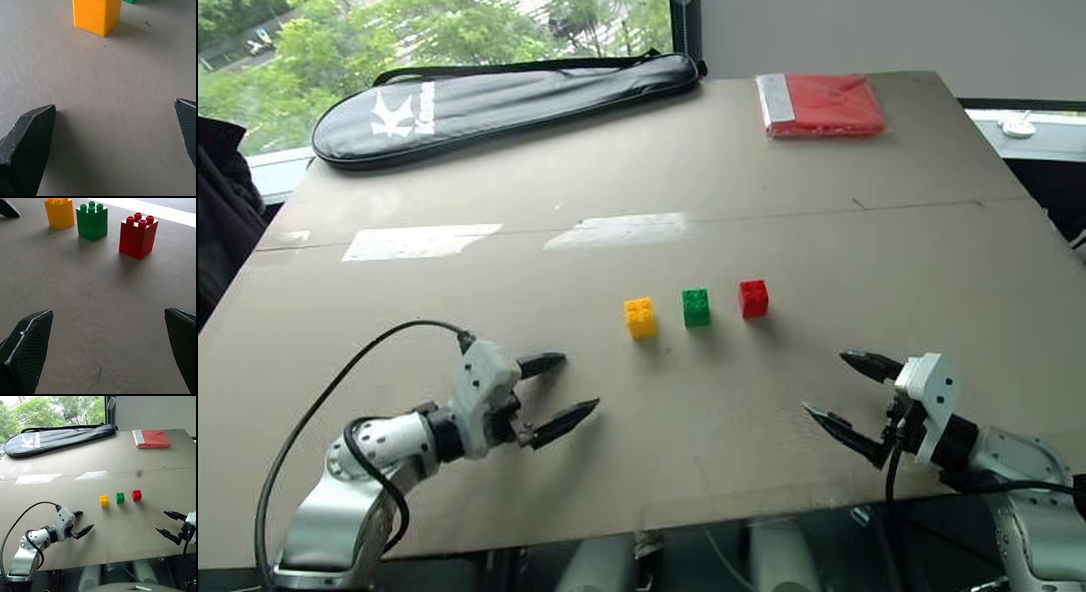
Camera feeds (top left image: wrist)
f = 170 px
the yellow cube near (96, 13) depth from viewpoint (metres) ... 0.14
the surface at (26, 26) camera distance (metres) ... 0.16
depth of the surface at (37, 35) (metres) ... 0.15
the surface at (81, 167) camera range (metres) ... 0.09
the surface at (172, 96) z distance from camera (metres) ... 0.11
